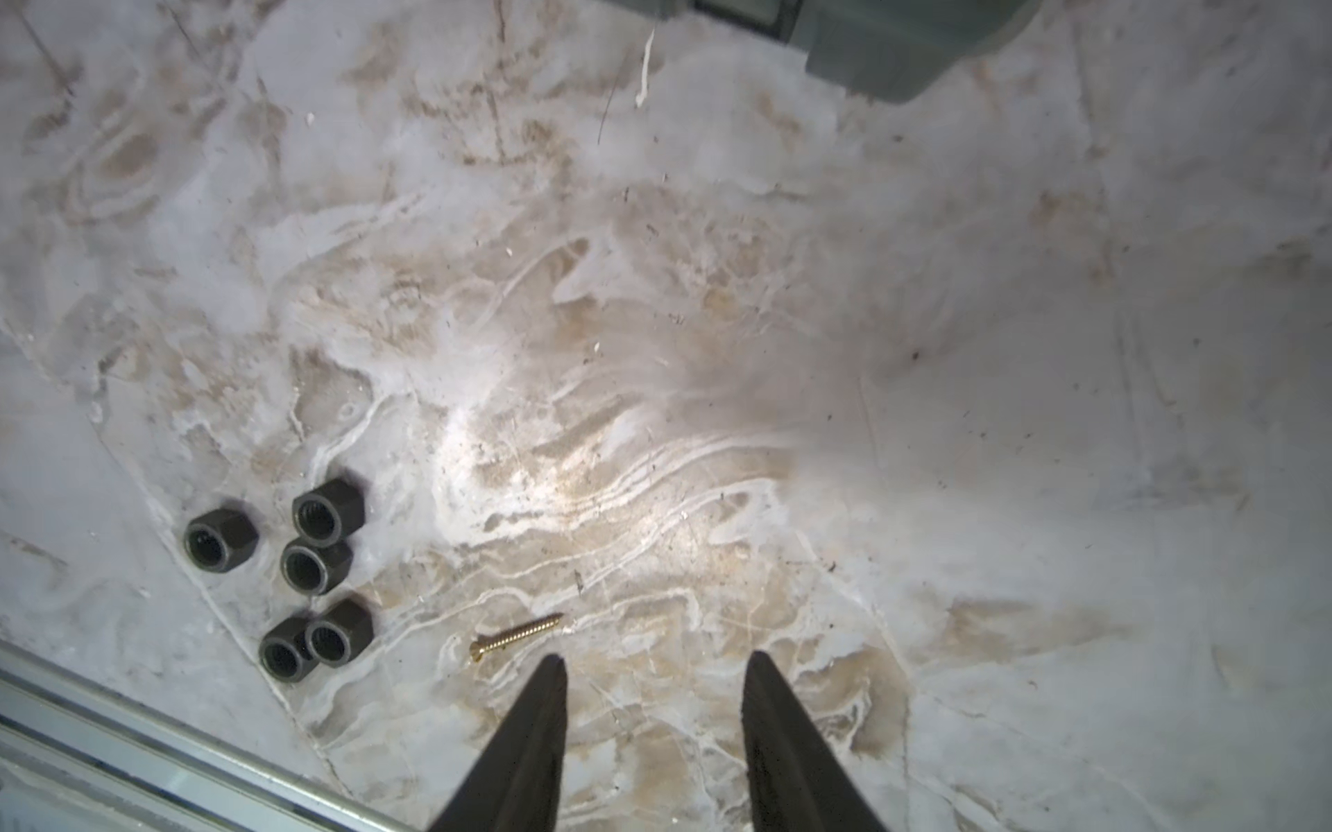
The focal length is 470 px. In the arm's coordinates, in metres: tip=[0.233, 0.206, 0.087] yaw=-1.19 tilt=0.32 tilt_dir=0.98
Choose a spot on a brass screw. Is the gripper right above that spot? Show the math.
Brass screw: at (488, 643)
Spot straight below the gripper: (688, 523)
Offset right in the image ≈ -0.078 m
Offset up in the image ≈ -0.052 m
Image right, in the arm's axes = (cos(yaw), sin(yaw)) = (cos(-1.19), sin(-1.19)) = (0.372, -0.928)
Image up, in the arm's axes = (-sin(yaw), cos(yaw)) = (0.928, 0.372)
Move = offset right × image right + offset up × image up = -0.078 × (0.372, -0.928) + (-0.052) × (0.928, 0.372) = (-0.077, 0.053) m
Goal = tip + move = (0.233, 0.206) + (-0.077, 0.053) = (0.156, 0.259) m
Length of the move = √((-0.077)² + 0.053²) = 0.093 m
Lined up (within 0.02 m)? 0.093 ≥ 0.02, so no
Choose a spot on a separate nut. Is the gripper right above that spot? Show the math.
Separate nut: at (219, 532)
Spot straight below the gripper: (688, 523)
Offset right in the image ≈ -0.179 m
Offset up in the image ≈ -0.009 m
Image right, in the arm's axes = (cos(yaw), sin(yaw)) = (cos(-1.19), sin(-1.19)) = (0.372, -0.928)
Image up, in the arm's axes = (-sin(yaw), cos(yaw)) = (0.928, 0.372)
Move = offset right × image right + offset up × image up = -0.179 × (0.372, -0.928) + (-0.009) × (0.928, 0.372) = (-0.075, 0.163) m
Goal = tip + move = (0.233, 0.206) + (-0.075, 0.163) = (0.158, 0.369) m
Length of the move = √((-0.075)² + 0.163²) = 0.179 m
Lined up (within 0.02 m)? 0.179 ≥ 0.02, so no
